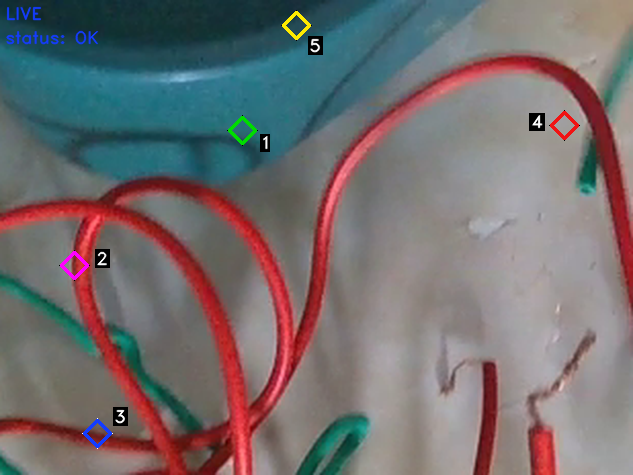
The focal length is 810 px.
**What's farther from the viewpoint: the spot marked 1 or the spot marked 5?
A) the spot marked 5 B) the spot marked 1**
B

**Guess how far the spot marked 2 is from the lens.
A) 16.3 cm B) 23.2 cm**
A

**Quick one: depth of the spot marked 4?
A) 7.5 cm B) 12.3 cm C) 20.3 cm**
C

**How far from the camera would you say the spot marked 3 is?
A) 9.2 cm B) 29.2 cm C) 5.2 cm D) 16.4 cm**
D

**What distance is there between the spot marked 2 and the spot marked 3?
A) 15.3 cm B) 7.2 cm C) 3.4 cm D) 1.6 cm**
C

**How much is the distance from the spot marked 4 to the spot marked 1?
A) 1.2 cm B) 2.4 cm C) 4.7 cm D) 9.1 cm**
D

